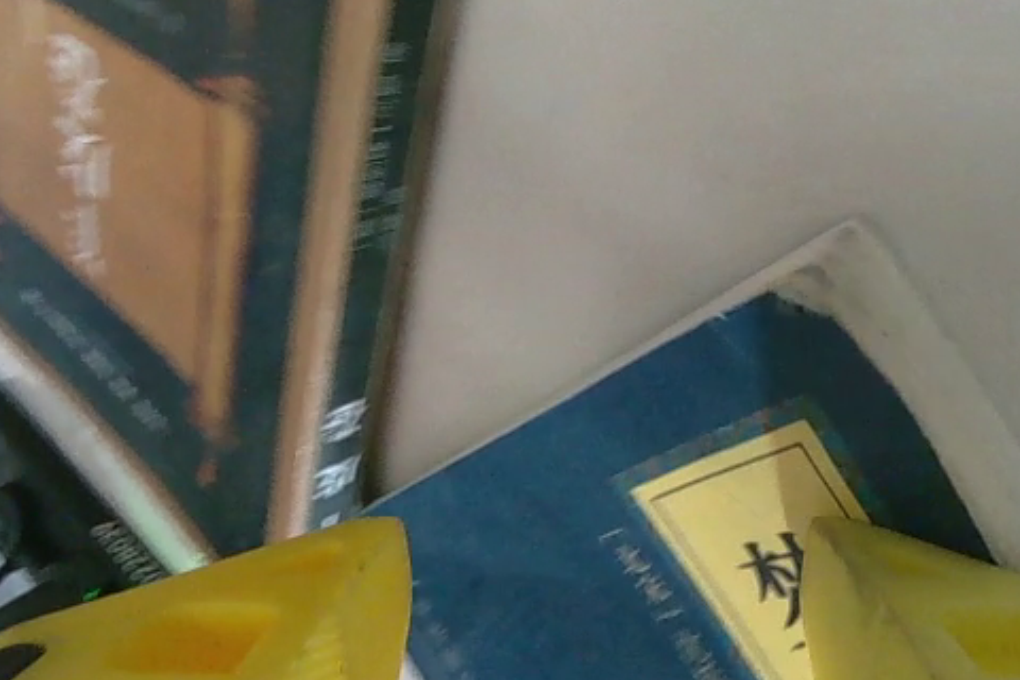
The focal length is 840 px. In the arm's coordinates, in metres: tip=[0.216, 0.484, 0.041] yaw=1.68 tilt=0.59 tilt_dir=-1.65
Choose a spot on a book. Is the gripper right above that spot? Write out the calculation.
Book: pixel (606, 557)
Spot straight below the gripper: (690, 473)
Gap right in the image ≈ -0.012 m
Gap up in the image ≈ -0.020 m
Image right, in the arm's axes = (cos(yaw), sin(yaw)) = (cos(1.68), sin(1.68)) = (-0.109, 0.994)
Image up, in the arm's axes = (-sin(yaw), cos(yaw)) = (-0.994, -0.109)
Move = gap right × image right + gap up × image up = -0.012 × (-0.109, 0.994) + (-0.020) × (-0.994, -0.109) = (0.021, -0.010) m
New position = tip + move = (0.216, 0.484) + (0.021, -0.010) = (0.237, 0.474) m
Distance to move = √(0.021² + (-0.010)²) = 0.023 m
Lined up (within 0.02 m)? 0.023 ≥ 0.02, so no
